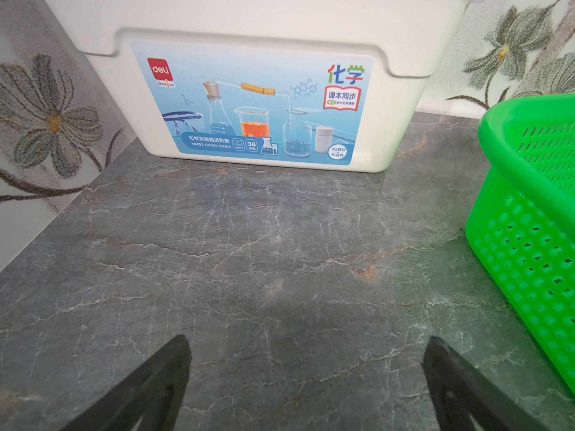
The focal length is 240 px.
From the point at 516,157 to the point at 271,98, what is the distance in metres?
0.17

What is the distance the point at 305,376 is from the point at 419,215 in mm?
166

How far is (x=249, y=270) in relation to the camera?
0.19 metres

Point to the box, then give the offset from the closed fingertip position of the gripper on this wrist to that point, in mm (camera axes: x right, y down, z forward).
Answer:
(252, 104), offset (-36, -138, 111)

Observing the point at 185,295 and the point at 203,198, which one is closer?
the point at 185,295

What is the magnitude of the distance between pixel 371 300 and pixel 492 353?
82 mm

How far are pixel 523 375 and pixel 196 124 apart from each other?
30.5cm

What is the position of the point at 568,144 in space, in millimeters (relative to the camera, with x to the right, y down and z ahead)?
(237, -56, 187)

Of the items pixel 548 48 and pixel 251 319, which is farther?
pixel 548 48

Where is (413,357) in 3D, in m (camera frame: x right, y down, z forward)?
(0.083, 0.087, 0.153)

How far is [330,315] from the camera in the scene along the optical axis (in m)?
0.17

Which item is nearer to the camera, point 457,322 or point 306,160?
point 457,322

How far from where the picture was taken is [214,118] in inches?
8.77

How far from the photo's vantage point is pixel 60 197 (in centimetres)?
25.8

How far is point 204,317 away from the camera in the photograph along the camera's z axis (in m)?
0.17

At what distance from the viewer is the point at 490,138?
0.500 feet

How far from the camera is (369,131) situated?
0.699 ft

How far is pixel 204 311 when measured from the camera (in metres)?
0.17
